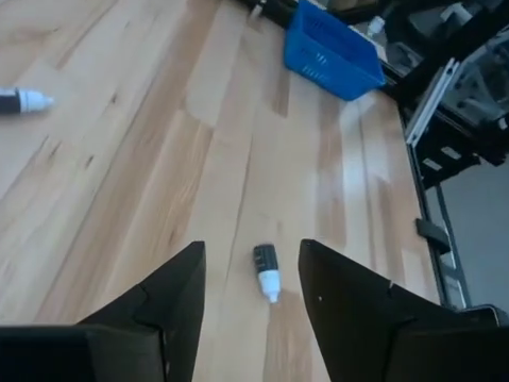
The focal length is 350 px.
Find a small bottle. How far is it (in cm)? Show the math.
Position in the image: (264, 250)
Edges: (262, 245), (274, 303)
Size in pixels = √((274 − 262)² + (303 − 245)²) = 59 px
Physical size ≈ 4.9 cm
Distance from the camera = focal length × physical size ÷ size in pixels = 350 × 4.9 ÷ 59 = 29.1 cm
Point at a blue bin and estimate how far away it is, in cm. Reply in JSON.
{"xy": [331, 55], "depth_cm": 47.6}
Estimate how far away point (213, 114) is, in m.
0.382
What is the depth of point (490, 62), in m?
3.501
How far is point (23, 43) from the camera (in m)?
0.310
